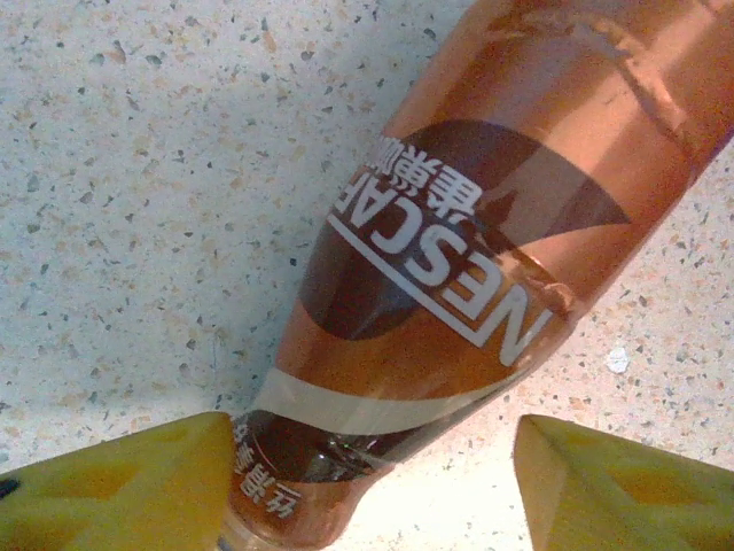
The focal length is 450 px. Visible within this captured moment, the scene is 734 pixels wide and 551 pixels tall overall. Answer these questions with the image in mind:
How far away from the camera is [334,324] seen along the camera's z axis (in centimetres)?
7.9

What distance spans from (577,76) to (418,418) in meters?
0.061

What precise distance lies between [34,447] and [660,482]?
0.147 metres

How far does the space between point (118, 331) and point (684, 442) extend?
0.569ft

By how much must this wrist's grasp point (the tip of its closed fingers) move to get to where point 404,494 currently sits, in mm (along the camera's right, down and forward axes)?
(10, 31, 38)

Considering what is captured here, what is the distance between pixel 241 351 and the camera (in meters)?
0.126

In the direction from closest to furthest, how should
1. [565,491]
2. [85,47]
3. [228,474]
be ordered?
1. [565,491]
2. [228,474]
3. [85,47]

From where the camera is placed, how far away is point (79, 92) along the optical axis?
11.9cm

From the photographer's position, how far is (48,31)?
11.7 cm

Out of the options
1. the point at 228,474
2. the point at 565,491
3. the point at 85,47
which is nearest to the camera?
the point at 565,491

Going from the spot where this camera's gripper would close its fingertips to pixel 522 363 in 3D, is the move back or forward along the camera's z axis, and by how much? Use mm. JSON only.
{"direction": "back", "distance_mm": 19}

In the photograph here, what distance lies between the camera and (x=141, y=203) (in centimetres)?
12.1

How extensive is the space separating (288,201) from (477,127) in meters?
0.067

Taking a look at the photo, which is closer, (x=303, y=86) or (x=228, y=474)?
(x=228, y=474)

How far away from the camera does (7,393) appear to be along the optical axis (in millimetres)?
120

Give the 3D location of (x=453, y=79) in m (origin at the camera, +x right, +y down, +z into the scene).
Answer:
(0.015, -0.033, 0.076)

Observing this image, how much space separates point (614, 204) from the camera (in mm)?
71

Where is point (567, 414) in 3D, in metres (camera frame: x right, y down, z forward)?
(0.061, 0.043, 0.135)

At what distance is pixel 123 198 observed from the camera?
0.121 meters

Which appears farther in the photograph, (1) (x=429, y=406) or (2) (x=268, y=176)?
(2) (x=268, y=176)

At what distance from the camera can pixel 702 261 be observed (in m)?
0.138

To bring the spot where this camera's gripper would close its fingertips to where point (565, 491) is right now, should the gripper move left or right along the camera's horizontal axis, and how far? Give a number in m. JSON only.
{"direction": "right", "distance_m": 0.030}

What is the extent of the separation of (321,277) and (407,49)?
0.266ft

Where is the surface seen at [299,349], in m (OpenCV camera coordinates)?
(-0.013, 0.014, 0.083)

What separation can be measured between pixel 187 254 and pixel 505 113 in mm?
91

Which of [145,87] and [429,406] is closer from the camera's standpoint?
[429,406]

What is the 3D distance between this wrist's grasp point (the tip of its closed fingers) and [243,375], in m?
0.049
